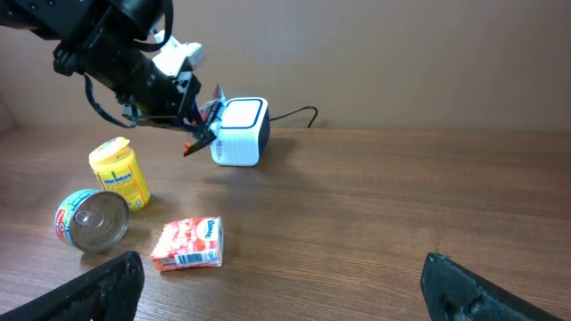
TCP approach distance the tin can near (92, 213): 20.7cm
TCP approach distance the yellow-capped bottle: 27.1cm
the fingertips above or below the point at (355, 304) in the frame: above
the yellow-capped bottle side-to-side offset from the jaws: left: 22.6cm
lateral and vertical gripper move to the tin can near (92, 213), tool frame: left: 22.5cm / down: 12.7cm
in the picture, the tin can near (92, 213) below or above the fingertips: above
